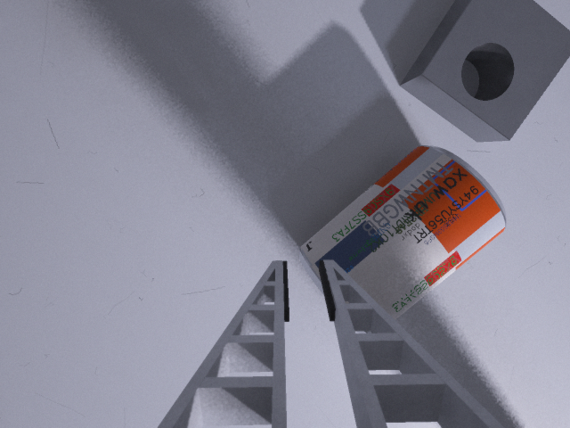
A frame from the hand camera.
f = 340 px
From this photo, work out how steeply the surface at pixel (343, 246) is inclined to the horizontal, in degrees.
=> About 51 deg.
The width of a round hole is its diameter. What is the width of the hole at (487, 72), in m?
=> About 0.034 metres.
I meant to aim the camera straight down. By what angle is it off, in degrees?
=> About 11 deg.
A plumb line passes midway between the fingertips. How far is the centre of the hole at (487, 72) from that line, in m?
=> About 0.157 metres.
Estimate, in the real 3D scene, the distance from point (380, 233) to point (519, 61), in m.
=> About 0.141 metres.
